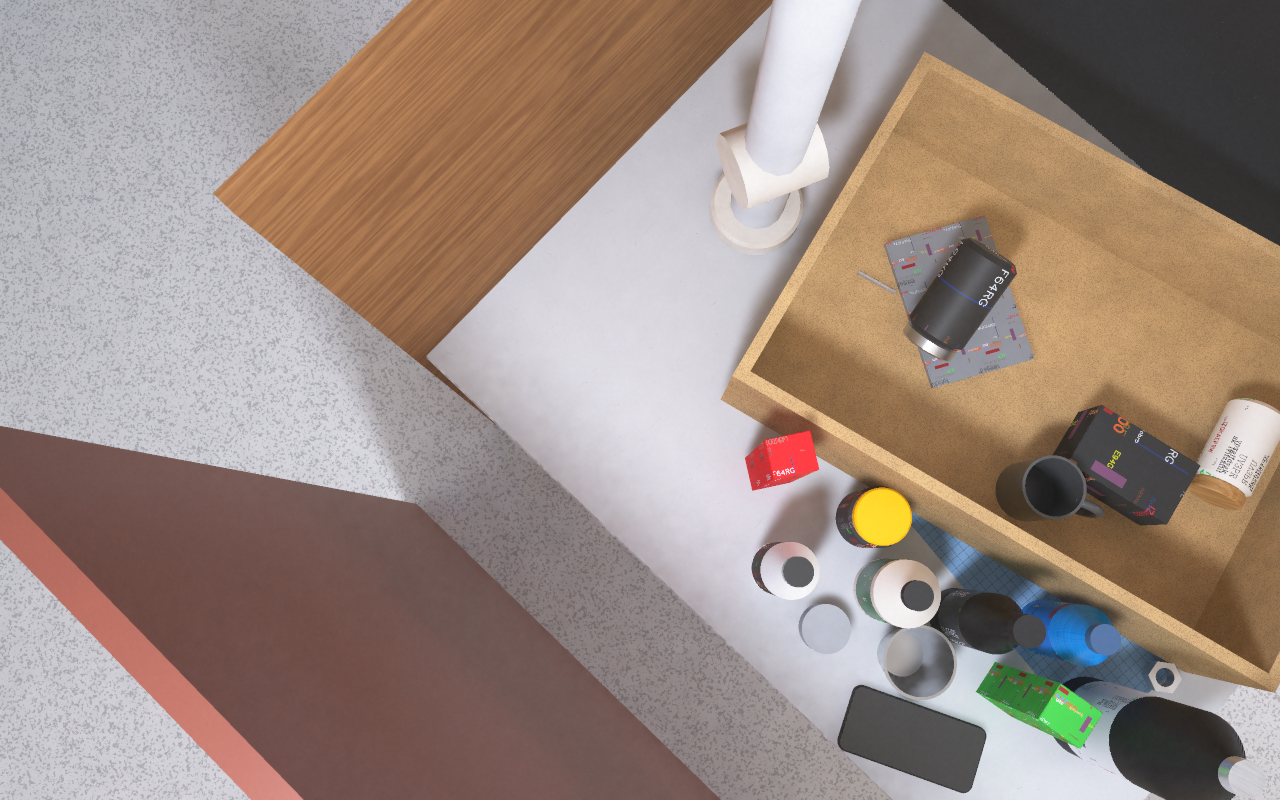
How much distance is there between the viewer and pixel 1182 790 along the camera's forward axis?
90.2 centimetres

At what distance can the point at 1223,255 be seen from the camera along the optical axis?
1101 millimetres

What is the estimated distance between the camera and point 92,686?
6.093ft

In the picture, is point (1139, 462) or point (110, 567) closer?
point (110, 567)

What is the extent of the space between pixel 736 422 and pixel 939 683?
1.174 ft

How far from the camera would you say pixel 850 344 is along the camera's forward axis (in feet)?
3.980

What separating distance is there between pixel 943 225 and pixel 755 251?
0.750 ft

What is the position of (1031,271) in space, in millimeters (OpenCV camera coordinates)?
(461, -151, 1224)

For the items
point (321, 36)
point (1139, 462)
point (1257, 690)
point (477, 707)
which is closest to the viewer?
point (477, 707)

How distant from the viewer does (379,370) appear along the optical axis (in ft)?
6.345

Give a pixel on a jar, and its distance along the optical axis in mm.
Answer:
[1236, 453], 1132 mm

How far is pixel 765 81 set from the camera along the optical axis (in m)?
0.868

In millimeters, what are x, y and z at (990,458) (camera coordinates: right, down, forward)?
(403, 67, 1193)

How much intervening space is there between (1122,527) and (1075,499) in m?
0.110

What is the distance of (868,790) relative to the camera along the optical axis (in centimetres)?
182.3

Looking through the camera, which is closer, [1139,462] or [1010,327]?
[1139,462]

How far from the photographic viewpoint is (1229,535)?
1179 millimetres

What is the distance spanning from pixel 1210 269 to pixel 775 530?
0.557 m
